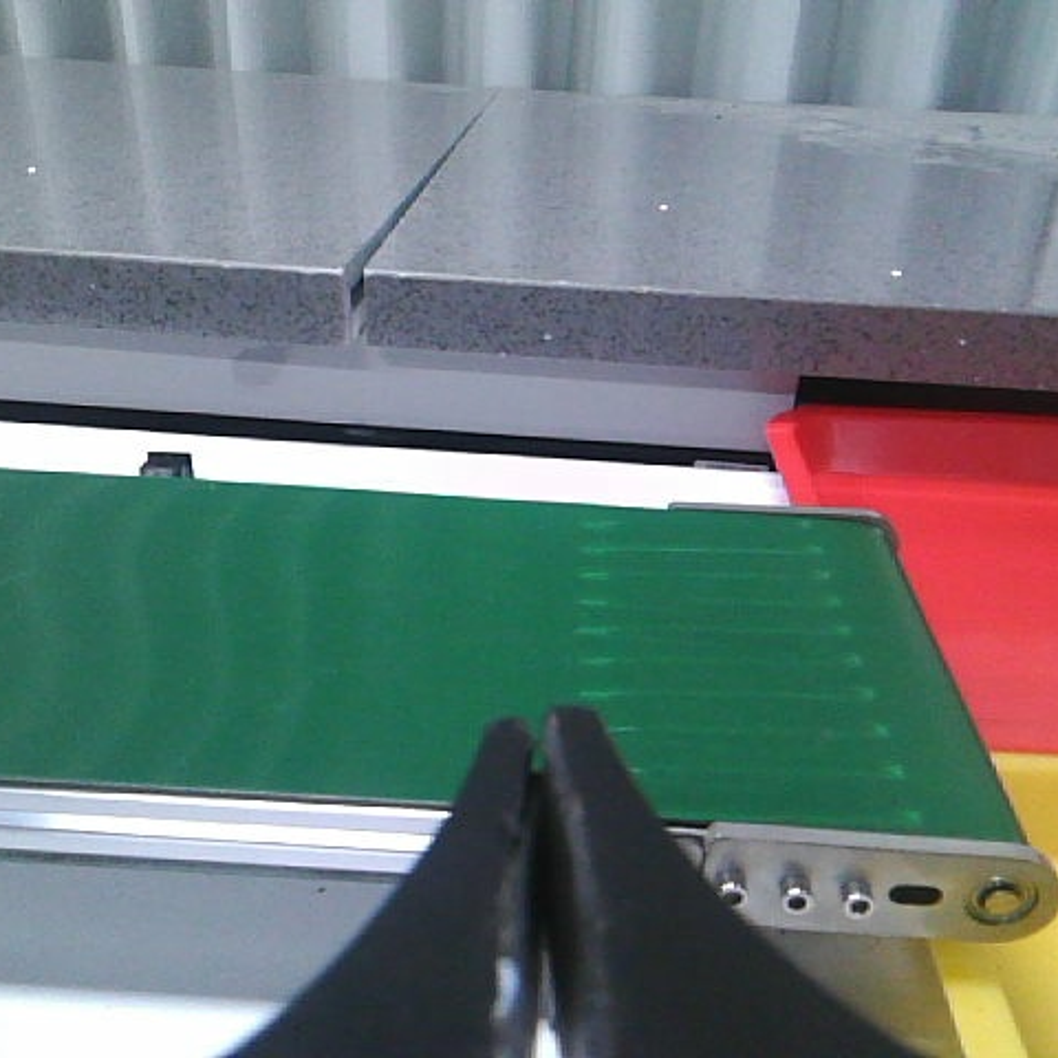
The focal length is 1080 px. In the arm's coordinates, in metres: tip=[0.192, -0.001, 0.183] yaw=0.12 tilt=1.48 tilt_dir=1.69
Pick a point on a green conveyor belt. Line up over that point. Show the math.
Green conveyor belt: pixel (364, 640)
Spot straight below the gripper: below the image
Offset right in the image ≈ -0.047 m
Offset up in the image ≈ 0.168 m
Image right, in the arm's axes = (cos(yaw), sin(yaw)) = (cos(0.12), sin(0.12)) = (0.993, 0.120)
Image up, in the arm's axes = (-sin(yaw), cos(yaw)) = (-0.120, 0.993)
Move = offset right * image right + offset up * image up = -0.047 * (0.993, 0.120) + 0.168 * (-0.120, 0.993) = (-0.067, 0.161) m
Goal = tip + move = (0.192, -0.001) + (-0.067, 0.161) = (0.125, 0.160) m
Length of the move = sqrt((-0.067)^2 + 0.161^2) = 0.174 m
Lined up to begin with (within 0.02 m)? 0.174 >= 0.02, so no
